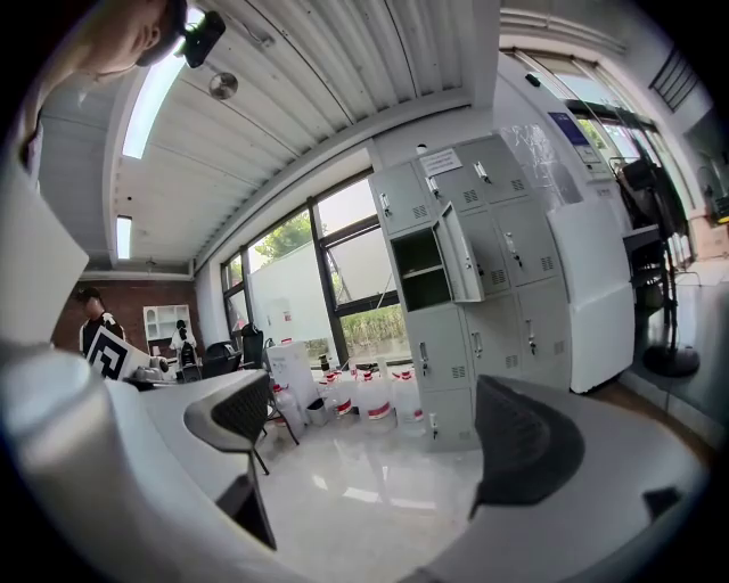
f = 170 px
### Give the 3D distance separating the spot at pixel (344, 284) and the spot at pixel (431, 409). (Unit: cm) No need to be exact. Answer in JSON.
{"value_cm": 148}

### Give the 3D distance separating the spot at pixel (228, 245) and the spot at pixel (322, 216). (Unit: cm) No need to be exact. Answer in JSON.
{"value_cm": 188}

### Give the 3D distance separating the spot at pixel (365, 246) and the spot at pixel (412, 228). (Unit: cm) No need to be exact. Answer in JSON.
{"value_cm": 100}

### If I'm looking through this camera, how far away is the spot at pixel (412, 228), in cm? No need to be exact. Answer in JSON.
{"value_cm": 89}

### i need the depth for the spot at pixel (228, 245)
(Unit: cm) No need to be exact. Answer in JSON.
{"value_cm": 243}

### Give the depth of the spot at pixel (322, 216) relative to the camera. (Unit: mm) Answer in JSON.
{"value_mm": 2044}

